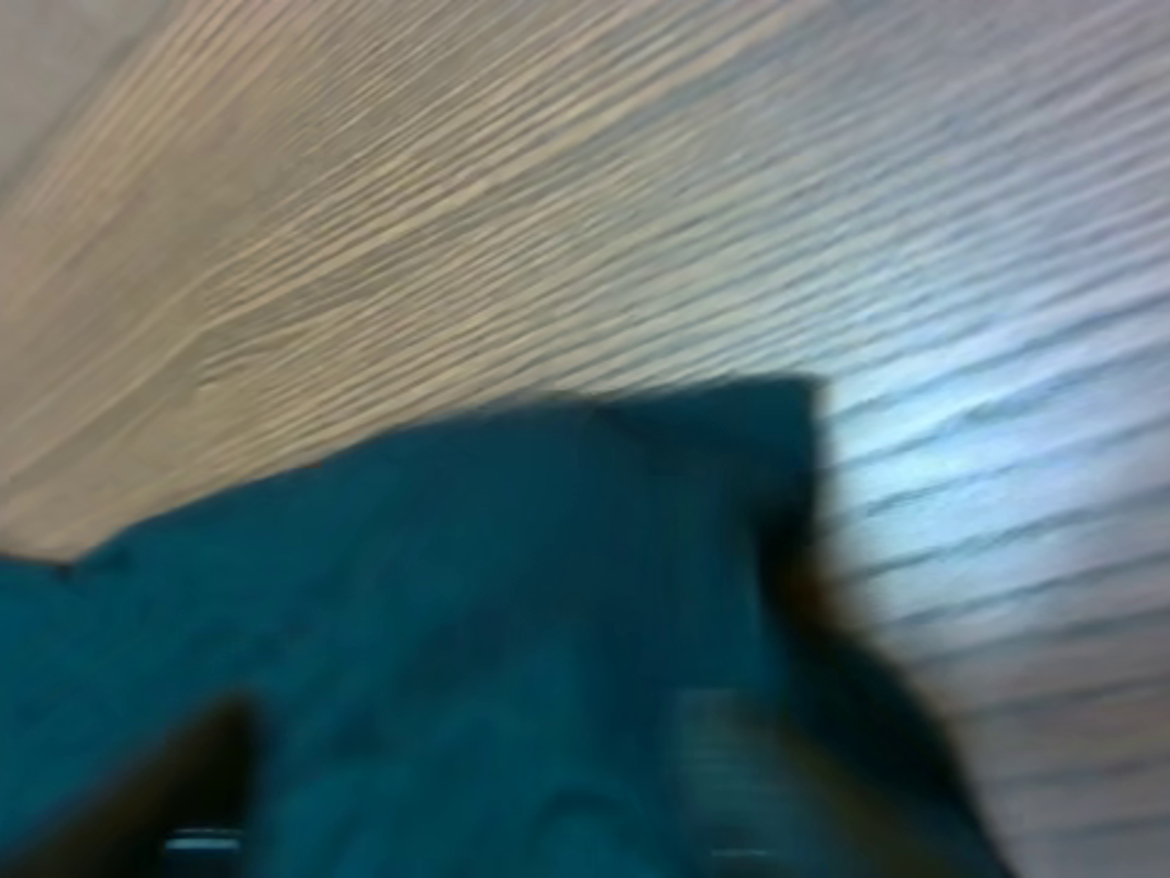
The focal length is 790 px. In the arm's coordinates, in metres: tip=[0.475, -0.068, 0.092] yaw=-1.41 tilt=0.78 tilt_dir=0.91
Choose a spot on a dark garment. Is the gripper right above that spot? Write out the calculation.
Dark garment: at (481, 608)
Going straight down, the gripper lands at: (705, 640)
Offset right in the image ≈ -0.061 m
Offset up in the image ≈ 0.003 m
Image right, in the arm's axes = (cos(yaw), sin(yaw)) = (cos(-1.41), sin(-1.41)) = (0.160, -0.987)
Image up, in the arm's axes = (-sin(yaw), cos(yaw)) = (0.987, 0.160)
Move = offset right × image right + offset up × image up = -0.061 × (0.160, -0.987) + 0.003 × (0.987, 0.160) = (-0.007, 0.061) m
New position = tip + move = (0.475, -0.068) + (-0.007, 0.061) = (0.468, -0.007) m
Length of the move = √((-0.007)² + 0.061²) = 0.061 m
Lined up (within 0.02 m)? 0.061 ≥ 0.02, so no
